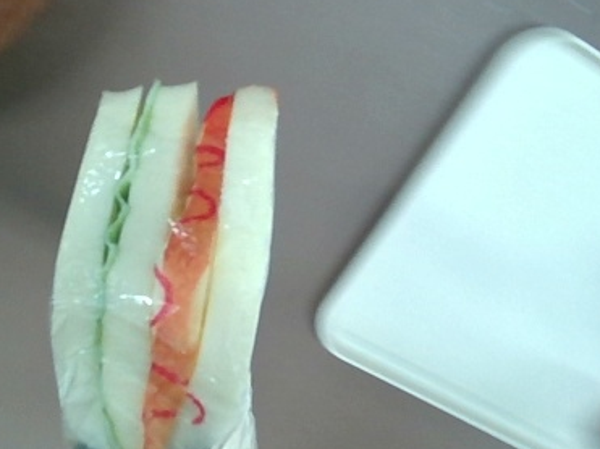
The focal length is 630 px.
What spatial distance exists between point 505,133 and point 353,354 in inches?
7.59

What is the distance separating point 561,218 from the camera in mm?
453

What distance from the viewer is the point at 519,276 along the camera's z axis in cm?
46.7

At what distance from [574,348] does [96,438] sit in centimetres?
45.4

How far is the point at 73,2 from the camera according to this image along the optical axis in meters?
0.374

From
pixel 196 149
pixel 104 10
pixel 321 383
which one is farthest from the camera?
pixel 321 383

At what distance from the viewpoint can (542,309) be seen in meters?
0.479

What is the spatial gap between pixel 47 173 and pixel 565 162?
34.9cm

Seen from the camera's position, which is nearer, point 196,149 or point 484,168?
point 196,149

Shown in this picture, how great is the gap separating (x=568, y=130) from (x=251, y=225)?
35.4cm

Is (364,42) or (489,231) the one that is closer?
(364,42)

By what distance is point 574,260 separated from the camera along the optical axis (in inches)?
18.34

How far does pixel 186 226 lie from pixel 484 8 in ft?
1.077

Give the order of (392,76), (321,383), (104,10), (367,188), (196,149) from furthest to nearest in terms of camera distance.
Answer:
(321,383)
(367,188)
(392,76)
(104,10)
(196,149)

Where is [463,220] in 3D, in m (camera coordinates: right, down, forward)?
(0.112, -0.003, 0.448)

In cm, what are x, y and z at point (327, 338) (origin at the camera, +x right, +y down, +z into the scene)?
(2.0, 8.5, 47.5)

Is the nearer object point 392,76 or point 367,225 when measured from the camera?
point 392,76

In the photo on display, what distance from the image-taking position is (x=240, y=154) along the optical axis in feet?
0.475

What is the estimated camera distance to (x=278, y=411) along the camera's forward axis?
1.637 feet

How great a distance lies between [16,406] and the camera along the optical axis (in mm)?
479

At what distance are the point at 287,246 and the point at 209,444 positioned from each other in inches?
12.99

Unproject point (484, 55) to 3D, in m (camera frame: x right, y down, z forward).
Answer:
(0.116, -0.107, 0.408)

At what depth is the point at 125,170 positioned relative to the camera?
13.9cm
